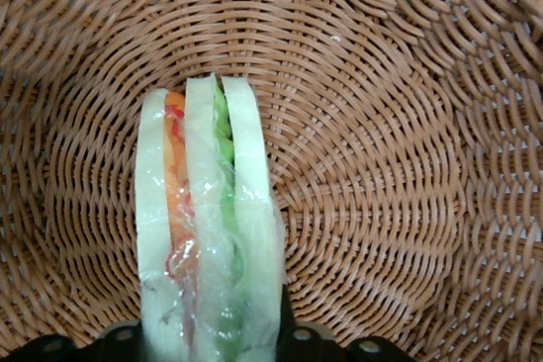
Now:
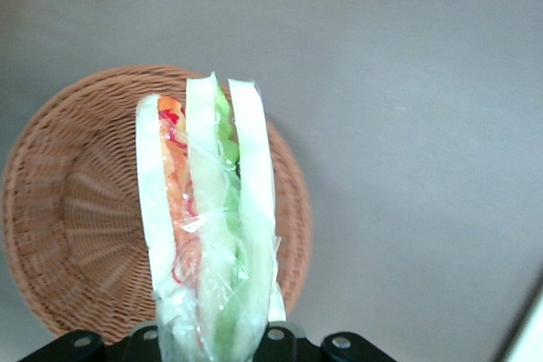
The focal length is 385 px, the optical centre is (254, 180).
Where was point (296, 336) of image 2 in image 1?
on the gripper
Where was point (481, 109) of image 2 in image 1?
out of view
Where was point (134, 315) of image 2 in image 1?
out of view
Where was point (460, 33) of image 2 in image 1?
out of view
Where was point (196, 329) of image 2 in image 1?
moved
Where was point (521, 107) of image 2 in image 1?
out of view
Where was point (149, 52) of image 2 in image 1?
out of view
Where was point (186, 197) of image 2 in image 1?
moved
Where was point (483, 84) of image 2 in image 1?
out of view
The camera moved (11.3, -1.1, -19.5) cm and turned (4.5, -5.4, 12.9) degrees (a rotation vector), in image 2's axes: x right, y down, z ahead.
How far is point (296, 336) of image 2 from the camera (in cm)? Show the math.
In image 1: it moves with the camera, so can't triangulate
Depth: about 11.5 cm
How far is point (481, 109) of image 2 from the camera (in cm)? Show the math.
In image 1: out of view, so can't triangulate
Depth: about 35.5 cm
